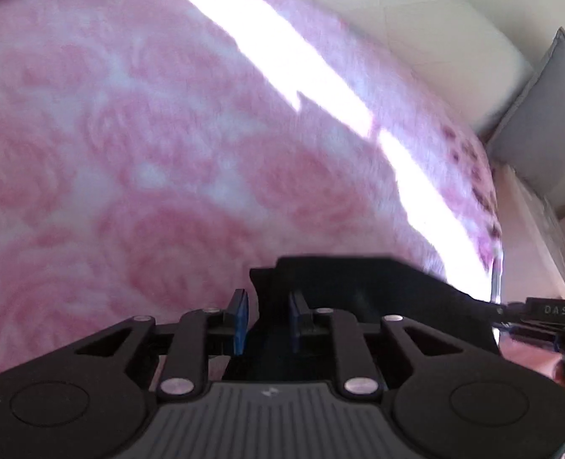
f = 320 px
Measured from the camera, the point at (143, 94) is twelve inches away.
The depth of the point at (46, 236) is seven inches.
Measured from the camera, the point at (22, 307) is six inches away.
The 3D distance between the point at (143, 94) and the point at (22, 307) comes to ten inches.
